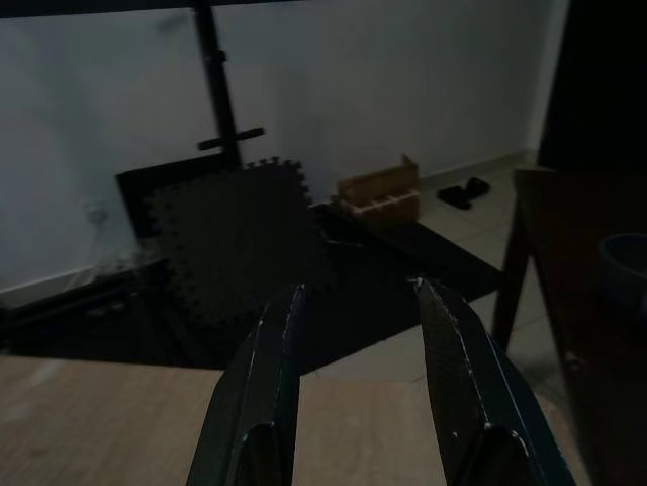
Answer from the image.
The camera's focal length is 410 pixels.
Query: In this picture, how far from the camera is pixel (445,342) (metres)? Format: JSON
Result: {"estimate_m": 0.09}
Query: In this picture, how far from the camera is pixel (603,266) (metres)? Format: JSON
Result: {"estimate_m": 0.44}
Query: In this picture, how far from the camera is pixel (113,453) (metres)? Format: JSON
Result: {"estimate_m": 0.30}
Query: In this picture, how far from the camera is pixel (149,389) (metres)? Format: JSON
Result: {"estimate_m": 0.35}
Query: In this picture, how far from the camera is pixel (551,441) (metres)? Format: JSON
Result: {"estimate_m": 0.06}
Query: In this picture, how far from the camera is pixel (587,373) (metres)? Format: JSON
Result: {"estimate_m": 0.37}
